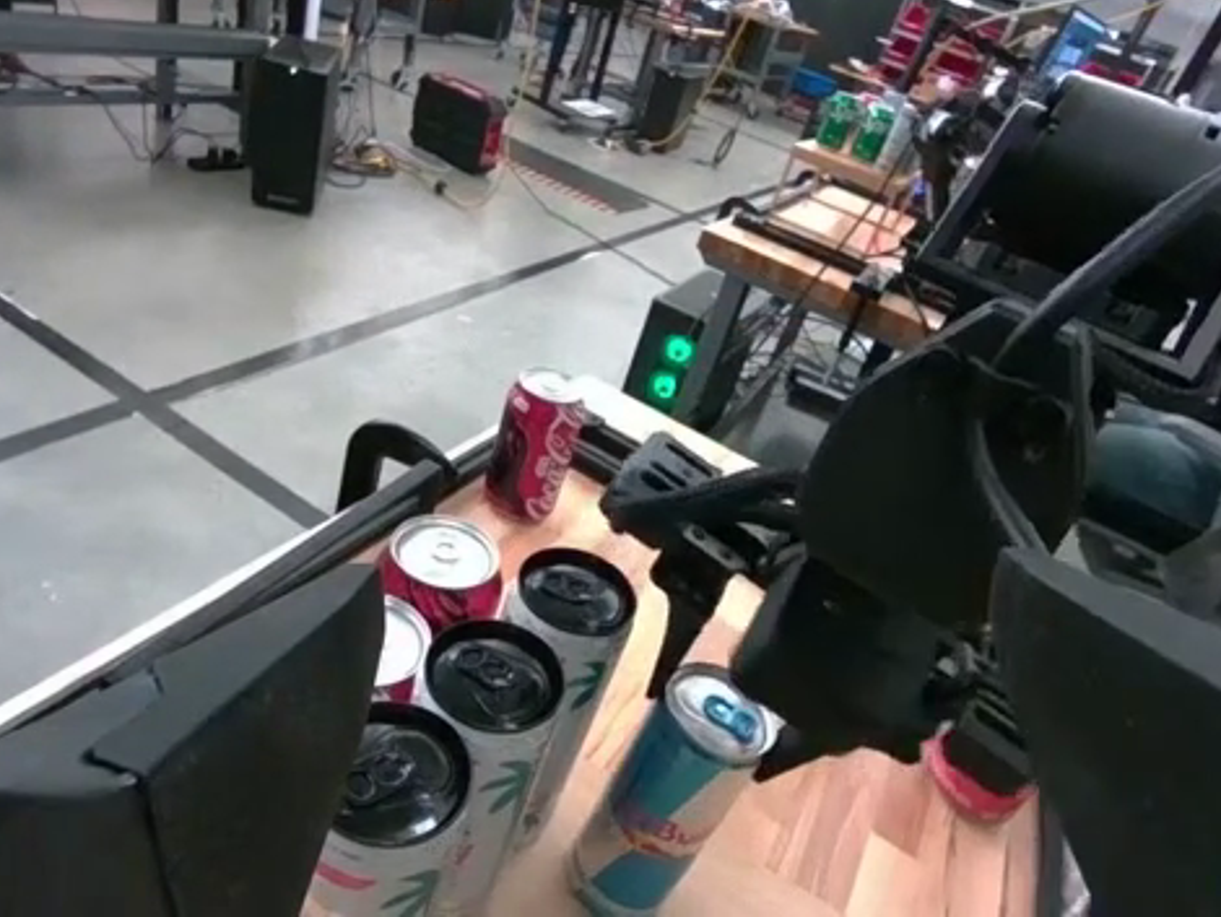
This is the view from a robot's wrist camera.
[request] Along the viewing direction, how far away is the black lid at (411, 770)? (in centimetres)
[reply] Along the camera's viewing axis, the black lid at (411, 770) is 27.5 cm out.
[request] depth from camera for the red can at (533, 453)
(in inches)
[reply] Measured from the camera, the red can at (533, 453) is 27.4 in away.
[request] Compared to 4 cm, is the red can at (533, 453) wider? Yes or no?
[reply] Yes
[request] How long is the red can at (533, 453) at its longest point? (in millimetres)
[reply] The span of the red can at (533, 453) along its longest direction is 130 mm.
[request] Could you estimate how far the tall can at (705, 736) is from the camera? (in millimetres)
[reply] In camera coordinates, the tall can at (705, 736) has a depth of 346 mm.
